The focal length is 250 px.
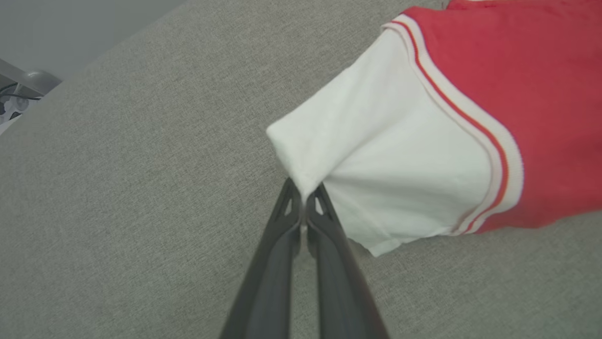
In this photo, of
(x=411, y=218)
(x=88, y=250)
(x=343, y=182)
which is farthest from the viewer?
(x=88, y=250)

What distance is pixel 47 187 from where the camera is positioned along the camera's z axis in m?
0.213

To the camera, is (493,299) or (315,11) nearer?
(493,299)

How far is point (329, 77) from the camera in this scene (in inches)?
7.85

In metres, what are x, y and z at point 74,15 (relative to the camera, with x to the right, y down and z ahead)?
(-0.374, -0.256, 0.380)

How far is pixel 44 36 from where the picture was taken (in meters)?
0.381

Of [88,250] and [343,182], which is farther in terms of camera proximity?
[88,250]

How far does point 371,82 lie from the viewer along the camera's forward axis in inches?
5.11

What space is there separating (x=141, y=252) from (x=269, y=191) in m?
0.109

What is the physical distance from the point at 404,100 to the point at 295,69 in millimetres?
102

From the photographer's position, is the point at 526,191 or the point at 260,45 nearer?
the point at 526,191

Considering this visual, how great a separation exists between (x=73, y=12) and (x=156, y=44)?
0.299 metres

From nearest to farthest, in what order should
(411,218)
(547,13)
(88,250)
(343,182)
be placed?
(343,182)
(411,218)
(547,13)
(88,250)

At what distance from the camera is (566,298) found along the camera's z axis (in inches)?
6.22

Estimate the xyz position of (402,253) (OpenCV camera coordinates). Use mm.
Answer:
(68, 56, 168)

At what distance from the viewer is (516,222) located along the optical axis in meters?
0.147

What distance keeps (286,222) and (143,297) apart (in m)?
0.166

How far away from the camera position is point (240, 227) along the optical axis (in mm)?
181

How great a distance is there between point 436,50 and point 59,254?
0.319 meters

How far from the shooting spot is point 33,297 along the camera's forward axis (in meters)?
0.192

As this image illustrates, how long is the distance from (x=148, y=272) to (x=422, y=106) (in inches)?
8.55

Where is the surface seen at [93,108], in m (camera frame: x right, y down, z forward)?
(-0.199, -0.059, 0.227)

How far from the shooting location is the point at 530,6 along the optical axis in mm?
169
